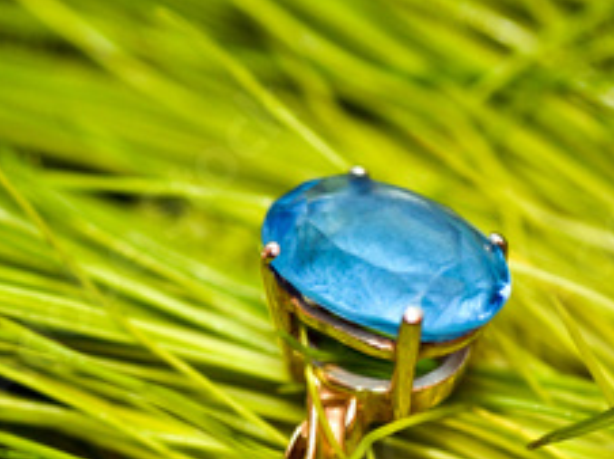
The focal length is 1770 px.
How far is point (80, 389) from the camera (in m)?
0.113
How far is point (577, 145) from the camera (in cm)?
12.8
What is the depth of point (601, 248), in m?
0.122
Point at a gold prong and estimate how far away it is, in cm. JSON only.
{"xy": [281, 310], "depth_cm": 10.2}
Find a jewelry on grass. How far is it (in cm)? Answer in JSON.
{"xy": [368, 308], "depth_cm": 9.8}
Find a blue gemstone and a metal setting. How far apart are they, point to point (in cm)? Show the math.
Blue gemstone: at (387, 256), depth ≈ 9.9 cm
Metal setting: at (346, 389), depth ≈ 10.2 cm
Offset across the image ≈ 0.8 cm
Depth offset = 10.2 − 9.9 = 0.3 cm
Straight-line distance = √(offset across the image² + depth offset²) = √(0.8² + 0.3²) = 0.9 cm
